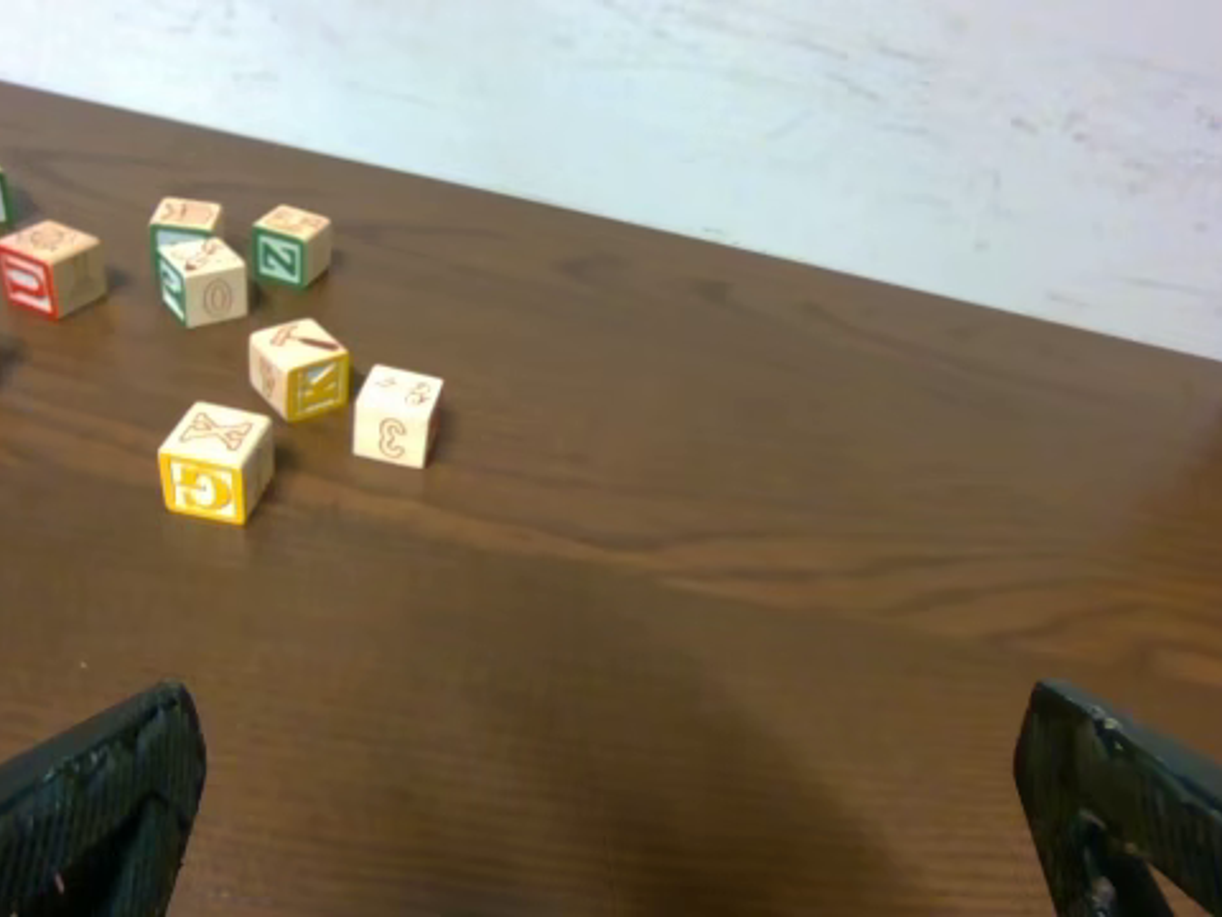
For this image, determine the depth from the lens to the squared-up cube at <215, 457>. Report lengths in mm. 291 mm
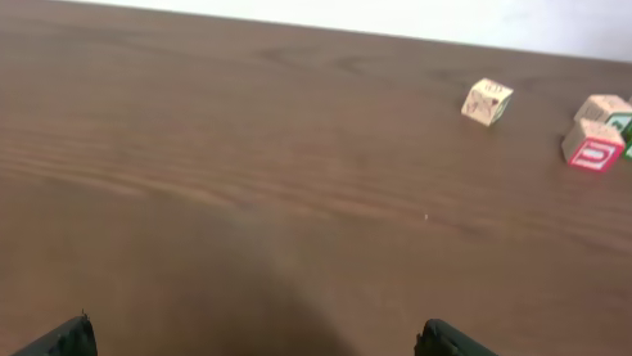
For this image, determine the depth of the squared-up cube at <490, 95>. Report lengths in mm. 381 mm
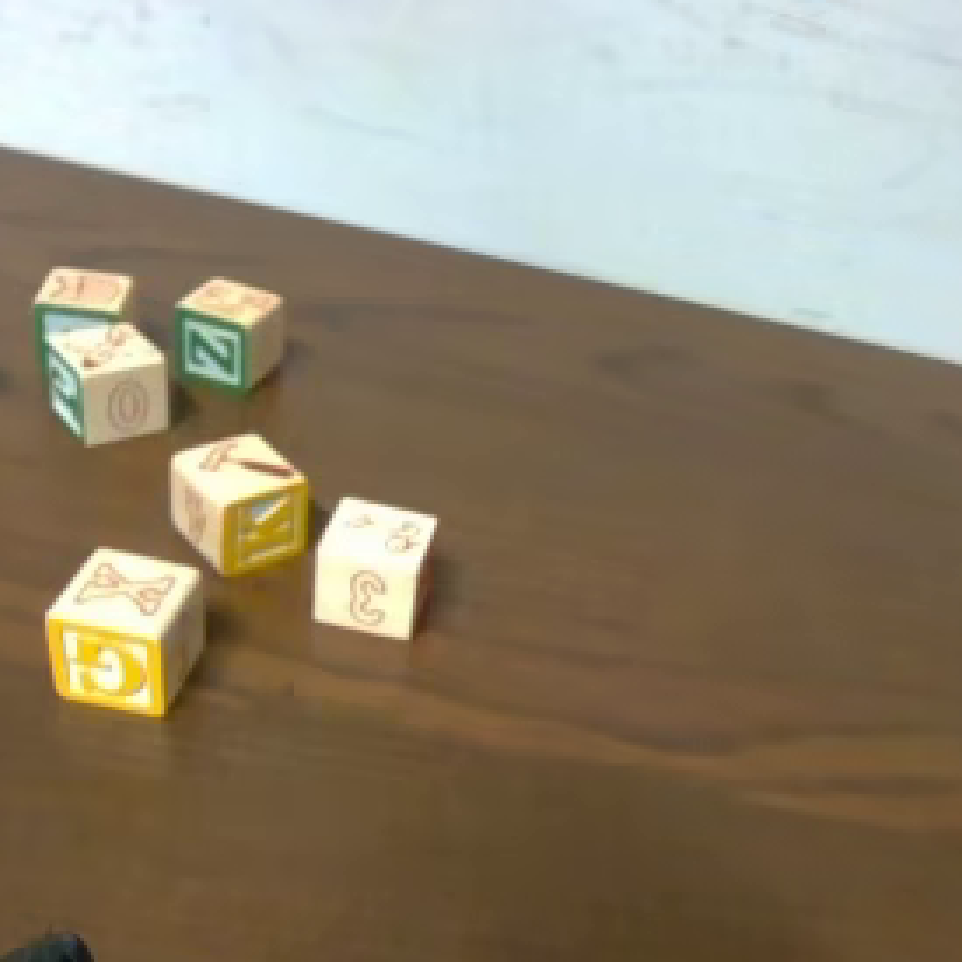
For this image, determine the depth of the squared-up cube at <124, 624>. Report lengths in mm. 291 mm
